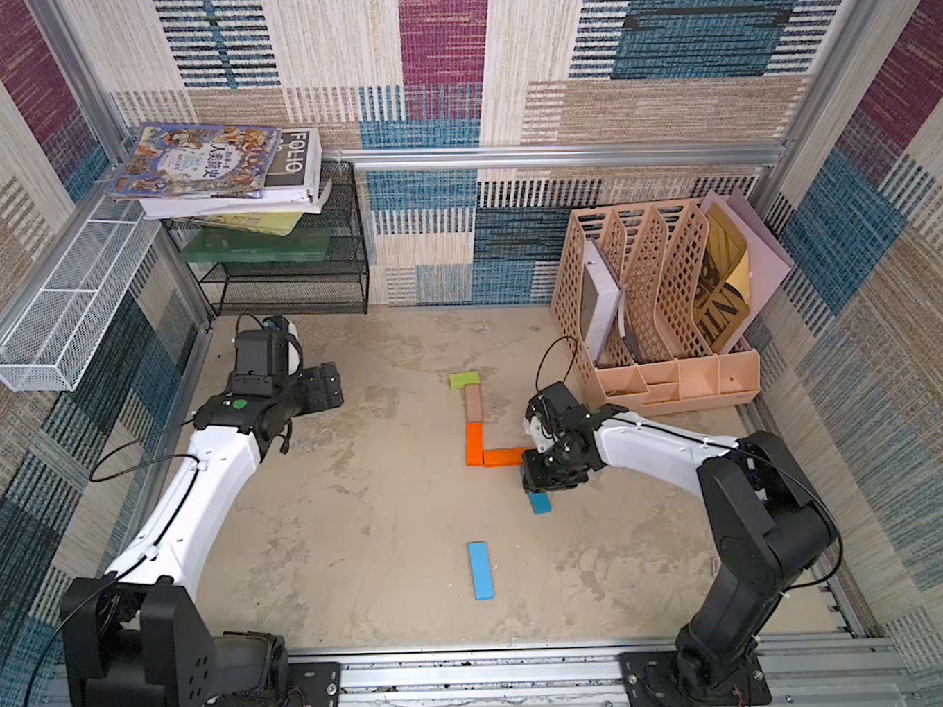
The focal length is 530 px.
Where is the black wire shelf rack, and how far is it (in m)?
(235, 289), 1.210 m
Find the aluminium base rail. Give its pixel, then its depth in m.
(828, 687), 0.757 m
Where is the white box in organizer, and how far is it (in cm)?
(600, 292), 96.0 cm
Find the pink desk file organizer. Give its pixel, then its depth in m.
(634, 331), 1.150 m
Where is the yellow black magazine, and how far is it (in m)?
(723, 298), 0.995 m
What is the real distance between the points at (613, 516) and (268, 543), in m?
0.595
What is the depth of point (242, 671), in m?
0.591
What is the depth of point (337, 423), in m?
1.041
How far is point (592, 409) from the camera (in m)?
0.740
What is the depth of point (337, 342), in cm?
117.1
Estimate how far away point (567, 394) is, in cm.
79.1
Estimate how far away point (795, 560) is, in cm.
50.2
